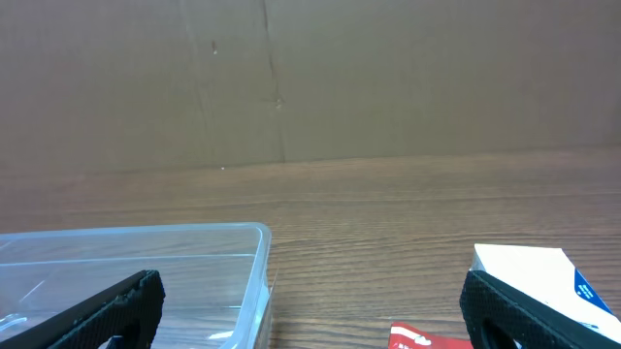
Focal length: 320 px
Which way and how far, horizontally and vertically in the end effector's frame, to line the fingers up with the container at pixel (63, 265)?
0.238 m left and 0.135 m down.
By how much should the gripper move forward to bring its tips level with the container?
Approximately 0.164 m.
